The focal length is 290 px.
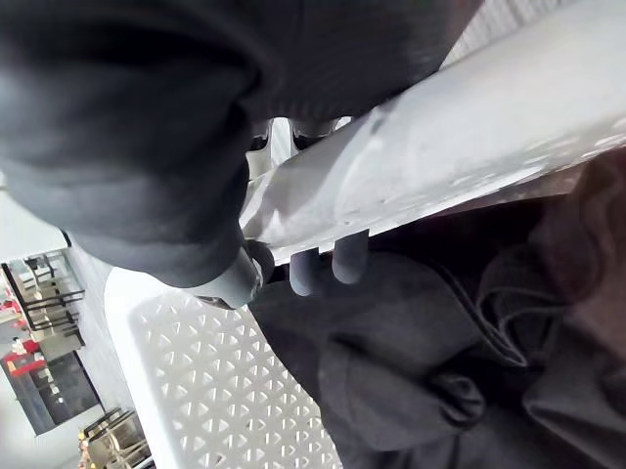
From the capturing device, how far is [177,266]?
69 mm

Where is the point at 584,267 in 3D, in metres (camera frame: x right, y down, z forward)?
(0.148, 0.011, 0.154)

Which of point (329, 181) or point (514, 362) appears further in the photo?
point (514, 362)

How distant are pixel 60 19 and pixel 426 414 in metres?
0.214

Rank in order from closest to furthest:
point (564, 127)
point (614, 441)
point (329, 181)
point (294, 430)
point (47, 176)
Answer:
point (47, 176) → point (564, 127) → point (329, 181) → point (614, 441) → point (294, 430)

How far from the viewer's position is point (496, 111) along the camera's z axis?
0.220ft

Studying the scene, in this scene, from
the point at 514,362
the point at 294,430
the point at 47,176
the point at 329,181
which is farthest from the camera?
the point at 294,430

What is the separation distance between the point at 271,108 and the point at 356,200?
0.140 feet

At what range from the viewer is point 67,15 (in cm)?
3.0

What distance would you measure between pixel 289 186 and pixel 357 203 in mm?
25

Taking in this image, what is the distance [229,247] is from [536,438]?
19.1 cm

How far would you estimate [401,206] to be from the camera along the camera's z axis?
0.324 ft

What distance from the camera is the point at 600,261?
14.8 centimetres

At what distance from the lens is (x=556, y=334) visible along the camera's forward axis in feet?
0.538

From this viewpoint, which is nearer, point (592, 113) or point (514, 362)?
point (592, 113)

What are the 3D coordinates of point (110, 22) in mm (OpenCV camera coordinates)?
(-22, -25, 33)

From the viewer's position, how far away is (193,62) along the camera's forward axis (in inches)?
1.60

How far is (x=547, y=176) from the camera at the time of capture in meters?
0.165

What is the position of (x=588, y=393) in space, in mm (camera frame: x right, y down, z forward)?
(139, 72, 141)

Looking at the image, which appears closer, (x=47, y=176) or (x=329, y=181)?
(x=47, y=176)

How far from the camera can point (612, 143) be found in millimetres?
90

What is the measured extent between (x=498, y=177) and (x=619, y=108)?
3.0 cm

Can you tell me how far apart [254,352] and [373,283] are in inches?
3.90
